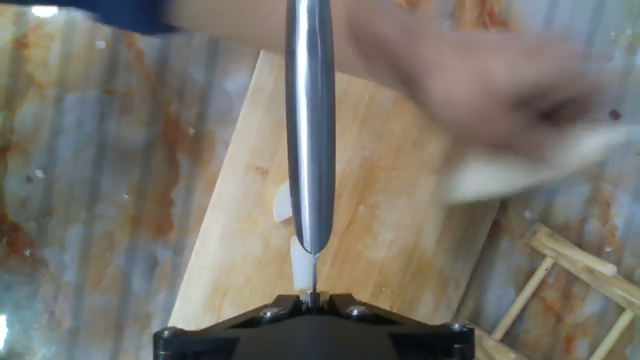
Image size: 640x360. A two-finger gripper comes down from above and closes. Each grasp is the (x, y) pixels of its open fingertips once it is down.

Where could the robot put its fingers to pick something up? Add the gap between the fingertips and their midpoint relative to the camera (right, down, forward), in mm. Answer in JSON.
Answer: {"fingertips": [[579, 278], [601, 243]], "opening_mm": 31, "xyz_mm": [203, 65, 344]}

